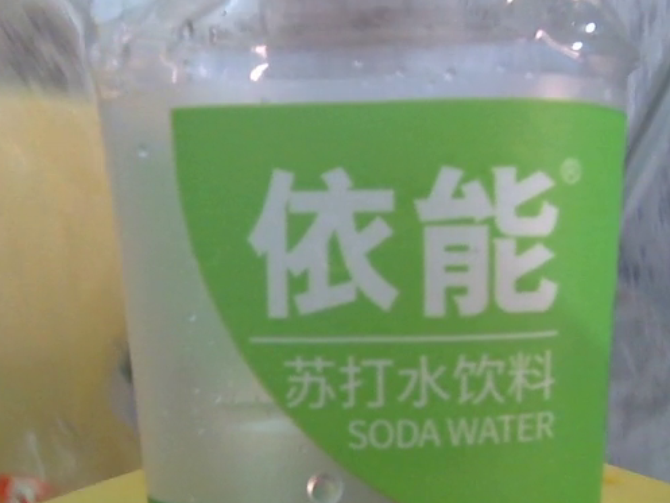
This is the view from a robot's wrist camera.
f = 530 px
How much extra distance from the camera does pixel <0, 327> have compared with pixel <460, 465>?
=> 0.286 m.
Checking: how far is pixel <31, 144> from my camera right now?
=> 0.284 m.
What's the distance to pixel <657, 42> from the camera position?
=> 0.591 m.
From this vantage point, how far off is pixel <616, 358>?
=> 0.577 m.
